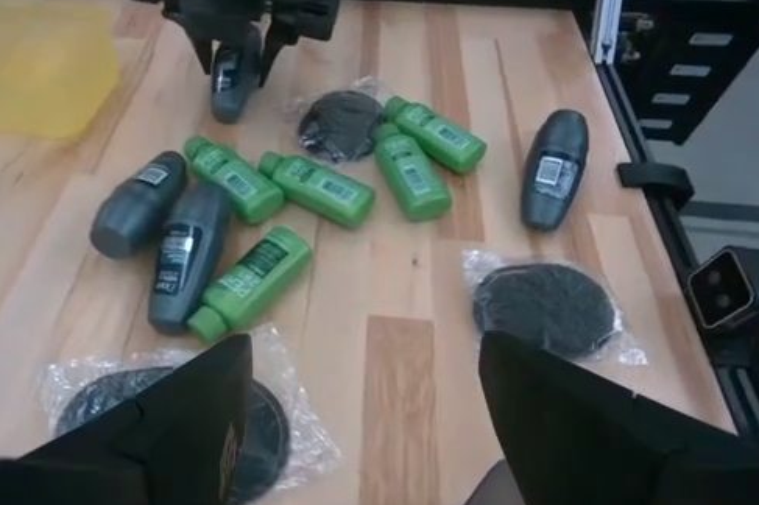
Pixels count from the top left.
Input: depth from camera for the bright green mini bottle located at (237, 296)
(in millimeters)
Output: 340 millimeters
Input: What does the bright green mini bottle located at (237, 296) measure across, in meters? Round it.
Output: 0.04 meters
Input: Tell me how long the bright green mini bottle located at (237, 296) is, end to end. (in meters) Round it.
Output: 0.10 meters
